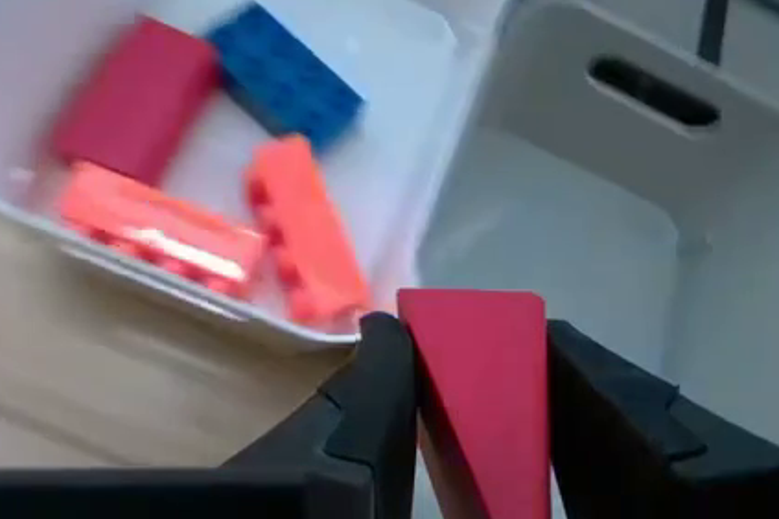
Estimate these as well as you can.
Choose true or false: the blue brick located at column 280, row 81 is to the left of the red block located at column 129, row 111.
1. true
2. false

2

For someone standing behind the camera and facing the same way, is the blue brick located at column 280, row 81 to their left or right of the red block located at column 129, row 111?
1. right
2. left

1

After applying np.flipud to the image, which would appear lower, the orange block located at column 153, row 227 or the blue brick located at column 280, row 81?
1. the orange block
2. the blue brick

2

